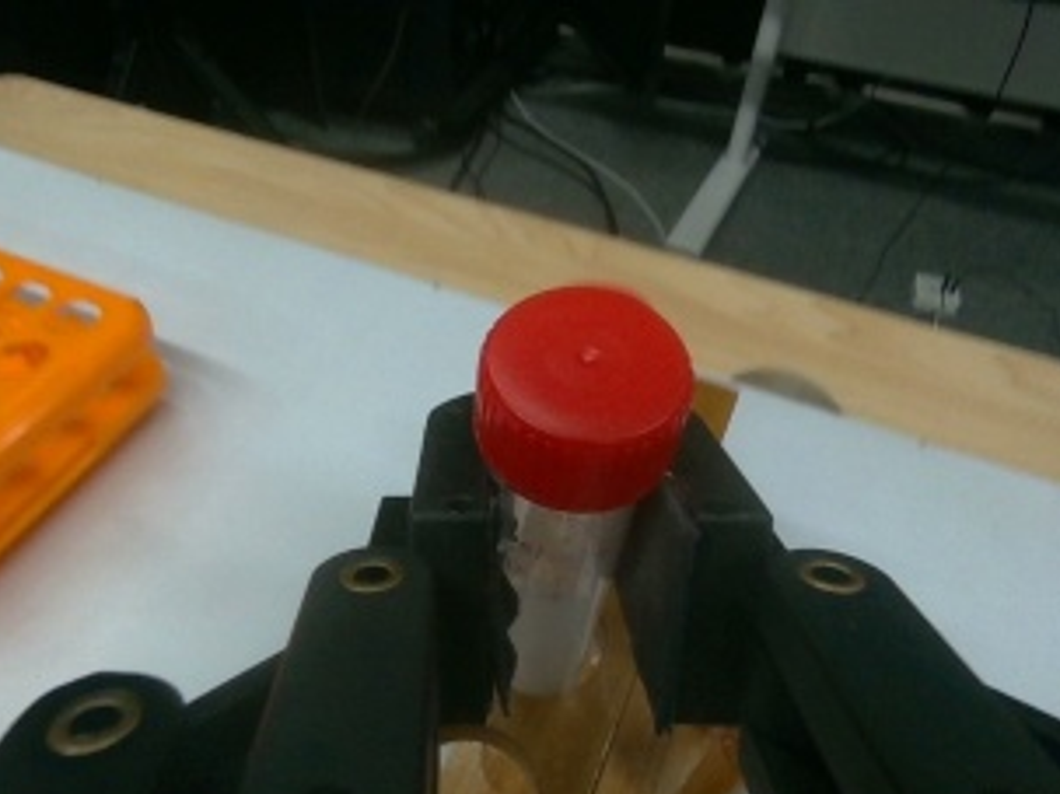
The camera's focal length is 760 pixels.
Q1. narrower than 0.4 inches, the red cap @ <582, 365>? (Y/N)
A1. N

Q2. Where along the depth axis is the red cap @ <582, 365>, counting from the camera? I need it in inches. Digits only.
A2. 3.0

